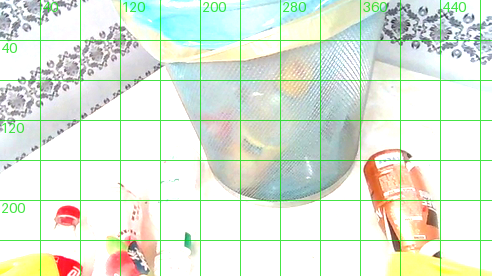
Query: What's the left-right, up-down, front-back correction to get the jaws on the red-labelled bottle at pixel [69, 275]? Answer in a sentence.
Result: I'd say 169mm left, 222mm down and 202mm forward.
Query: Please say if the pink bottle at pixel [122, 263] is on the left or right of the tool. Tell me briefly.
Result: Left.
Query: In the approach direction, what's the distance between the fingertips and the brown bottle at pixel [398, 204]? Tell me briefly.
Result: Looks like 209mm.
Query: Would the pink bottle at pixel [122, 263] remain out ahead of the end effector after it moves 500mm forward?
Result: Nope.
